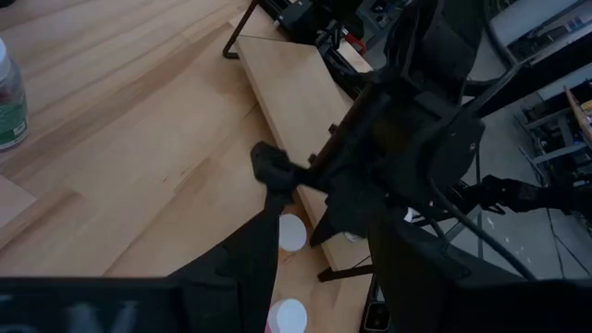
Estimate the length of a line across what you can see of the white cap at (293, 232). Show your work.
Real size ≈ 4.4 cm
Edges: (293, 215), (293, 251)
Size in pixels = 251 - 215 = 36 px
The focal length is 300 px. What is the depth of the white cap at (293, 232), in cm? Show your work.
Distance from the camera = focal length * real size / size in pixels = 300 * 4.4 / 36 = 36.7 cm
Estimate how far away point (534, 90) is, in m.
0.534
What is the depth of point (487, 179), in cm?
76.3
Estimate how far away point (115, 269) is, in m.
0.303
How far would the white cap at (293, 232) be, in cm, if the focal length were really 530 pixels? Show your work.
Distance from the camera = focal length * real size / size in pixels = 530 * 4.4 / 36 = 64.8 cm
